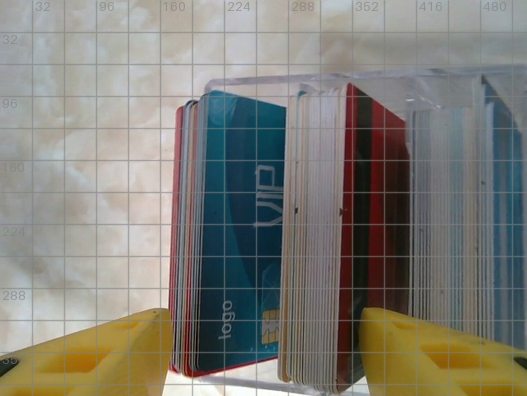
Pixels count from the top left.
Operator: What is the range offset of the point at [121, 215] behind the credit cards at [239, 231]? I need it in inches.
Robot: 4.1
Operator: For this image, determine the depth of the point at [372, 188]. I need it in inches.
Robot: 4.0
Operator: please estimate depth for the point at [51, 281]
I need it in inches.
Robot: 8.8
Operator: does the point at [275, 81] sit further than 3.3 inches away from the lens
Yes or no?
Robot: yes
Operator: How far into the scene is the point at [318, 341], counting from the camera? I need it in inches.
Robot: 3.6
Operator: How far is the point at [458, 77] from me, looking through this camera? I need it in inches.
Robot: 5.6
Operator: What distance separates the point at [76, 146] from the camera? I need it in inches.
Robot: 8.8
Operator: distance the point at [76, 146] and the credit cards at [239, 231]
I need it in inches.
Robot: 7.1
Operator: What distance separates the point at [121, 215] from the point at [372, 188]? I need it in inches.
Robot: 6.4
